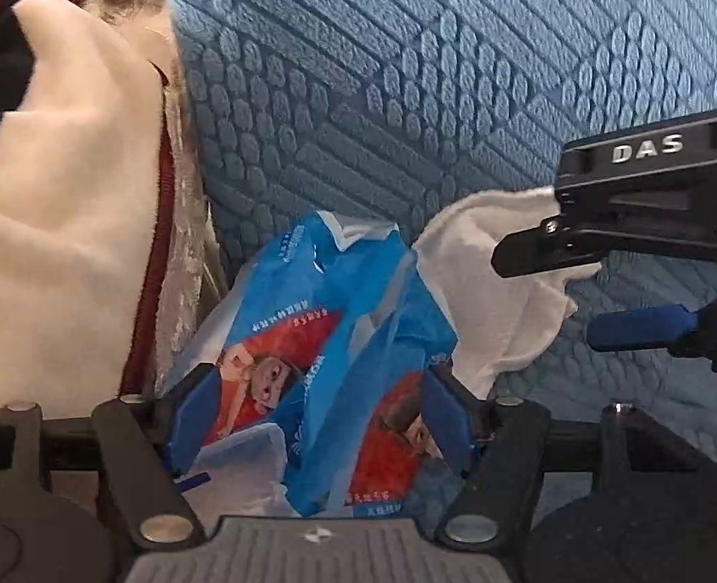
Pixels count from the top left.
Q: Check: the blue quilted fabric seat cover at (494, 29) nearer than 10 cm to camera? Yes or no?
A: no
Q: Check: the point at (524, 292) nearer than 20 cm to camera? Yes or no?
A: no
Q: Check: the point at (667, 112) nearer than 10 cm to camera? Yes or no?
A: no
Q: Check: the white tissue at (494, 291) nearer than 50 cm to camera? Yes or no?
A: yes
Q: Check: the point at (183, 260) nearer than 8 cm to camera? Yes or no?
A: no
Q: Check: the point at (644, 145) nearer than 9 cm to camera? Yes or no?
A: no
